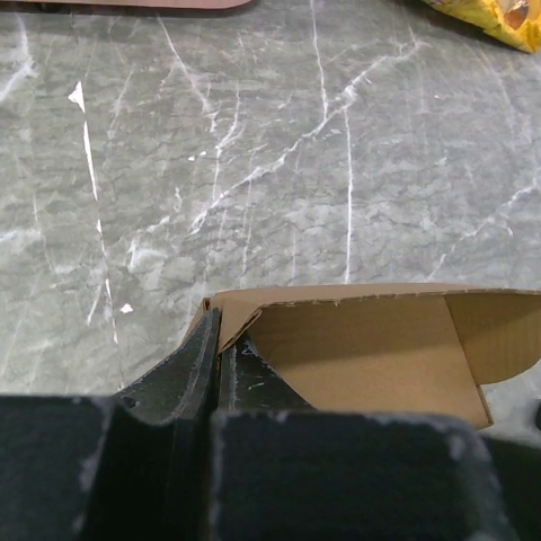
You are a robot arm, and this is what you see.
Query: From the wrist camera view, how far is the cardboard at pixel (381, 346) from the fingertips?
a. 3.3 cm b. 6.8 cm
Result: b
